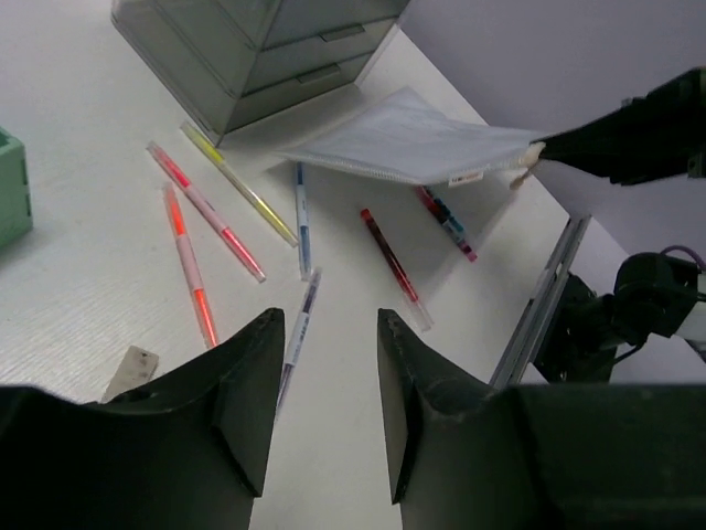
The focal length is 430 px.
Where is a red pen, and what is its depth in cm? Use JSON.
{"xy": [420, 314], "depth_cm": 45.0}
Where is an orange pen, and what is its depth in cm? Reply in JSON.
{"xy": [204, 317], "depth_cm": 32.9}
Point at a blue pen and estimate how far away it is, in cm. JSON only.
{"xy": [302, 215], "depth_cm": 42.2}
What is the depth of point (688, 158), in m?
0.333
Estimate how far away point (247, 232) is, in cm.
38.8
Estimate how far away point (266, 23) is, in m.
0.313
